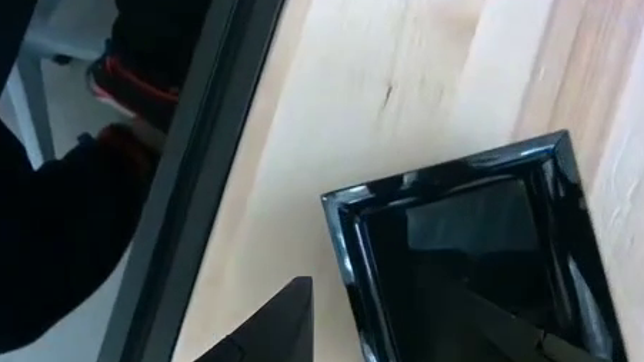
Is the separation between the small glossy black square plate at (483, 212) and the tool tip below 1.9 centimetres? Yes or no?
no
